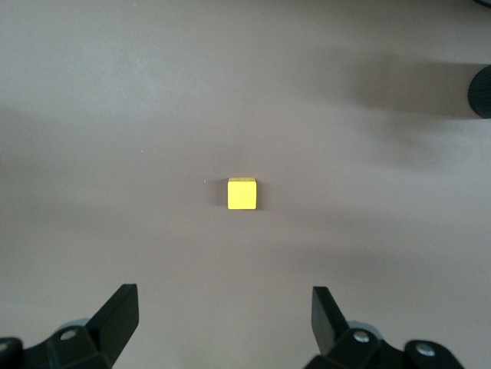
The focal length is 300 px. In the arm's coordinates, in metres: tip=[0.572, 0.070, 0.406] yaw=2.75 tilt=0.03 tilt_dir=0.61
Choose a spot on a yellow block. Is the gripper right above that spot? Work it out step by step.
Yellow block: pixel (242, 188)
Going straight down, the gripper lands at: (242, 190)
Offset right in the image ~ 0.001 m
Offset up in the image ~ 0.004 m
Image right, in the arm's axes = (cos(yaw), sin(yaw)) = (cos(2.75), sin(2.75)) = (-0.924, 0.382)
Image up, in the arm's axes = (-sin(yaw), cos(yaw)) = (-0.382, -0.924)
Move = offset right * image right + offset up * image up = 0.001 * (-0.924, 0.382) + 0.004 * (-0.382, -0.924) = (-0.002, -0.003) m
Target = tip + move = (0.572, 0.070) + (-0.002, -0.003) = (0.570, 0.067) m
Length of the move = sqrt((-0.002)**2 + (-0.003)**2) = 0.004 m
Lined up (within 0.02 m)? 0.004 < 0.02, so yes
